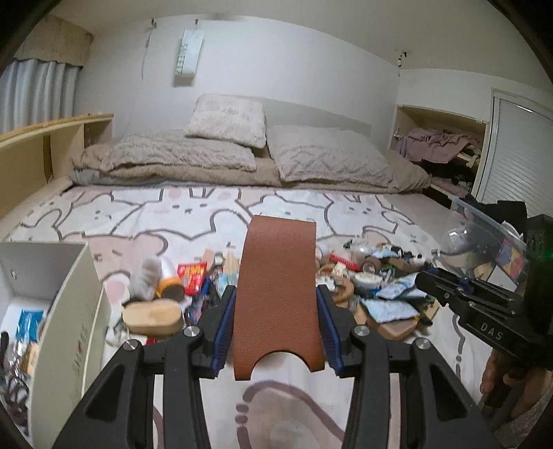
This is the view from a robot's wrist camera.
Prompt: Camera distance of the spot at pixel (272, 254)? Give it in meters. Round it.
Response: 0.12

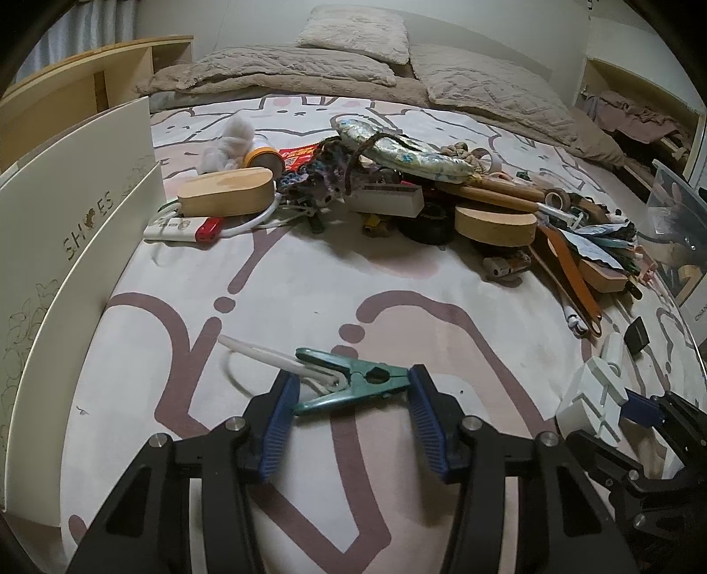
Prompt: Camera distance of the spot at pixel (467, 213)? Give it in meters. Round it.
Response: 0.17

